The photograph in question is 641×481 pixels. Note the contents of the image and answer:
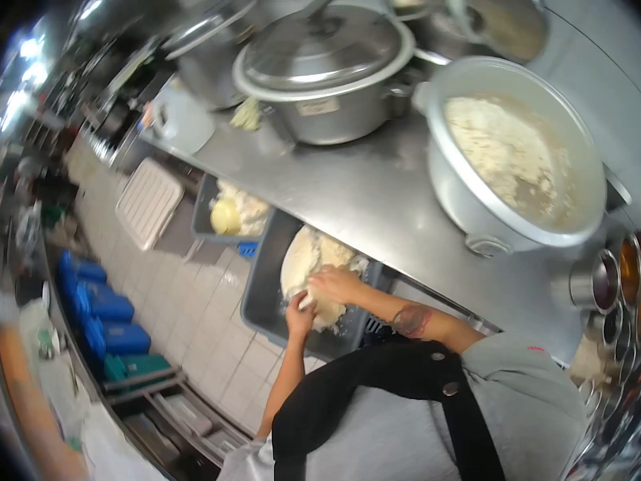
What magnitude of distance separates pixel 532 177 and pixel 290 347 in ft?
2.322

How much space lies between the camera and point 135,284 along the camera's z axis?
1906mm

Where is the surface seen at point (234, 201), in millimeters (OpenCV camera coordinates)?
(-332, -152, 902)

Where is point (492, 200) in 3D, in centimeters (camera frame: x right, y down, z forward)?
(25.7, -6.4, 30.2)

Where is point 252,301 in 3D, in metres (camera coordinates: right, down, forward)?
(-0.215, 0.188, 0.735)

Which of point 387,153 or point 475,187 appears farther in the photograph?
point 387,153

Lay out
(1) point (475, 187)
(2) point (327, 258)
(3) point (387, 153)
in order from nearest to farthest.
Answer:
(1) point (475, 187), (3) point (387, 153), (2) point (327, 258)

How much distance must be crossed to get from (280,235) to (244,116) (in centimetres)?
43.1

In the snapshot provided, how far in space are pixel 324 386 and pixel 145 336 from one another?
2.159 m

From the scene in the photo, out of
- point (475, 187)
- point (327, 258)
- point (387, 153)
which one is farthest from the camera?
point (327, 258)

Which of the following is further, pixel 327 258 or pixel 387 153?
pixel 327 258

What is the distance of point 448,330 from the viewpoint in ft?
1.100

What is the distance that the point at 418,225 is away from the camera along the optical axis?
592 millimetres

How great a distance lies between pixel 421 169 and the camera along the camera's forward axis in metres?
0.605

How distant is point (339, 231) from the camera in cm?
62.5

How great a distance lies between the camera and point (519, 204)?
42.1cm

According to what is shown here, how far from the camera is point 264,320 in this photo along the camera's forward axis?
0.760 metres

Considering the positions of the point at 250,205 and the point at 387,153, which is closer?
the point at 387,153

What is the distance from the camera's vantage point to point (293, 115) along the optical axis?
1.636 feet

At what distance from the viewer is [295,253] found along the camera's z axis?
2.686 feet

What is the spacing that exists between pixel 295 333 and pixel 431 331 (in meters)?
0.307

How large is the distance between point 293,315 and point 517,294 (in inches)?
24.27

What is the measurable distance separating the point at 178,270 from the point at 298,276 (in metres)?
1.463
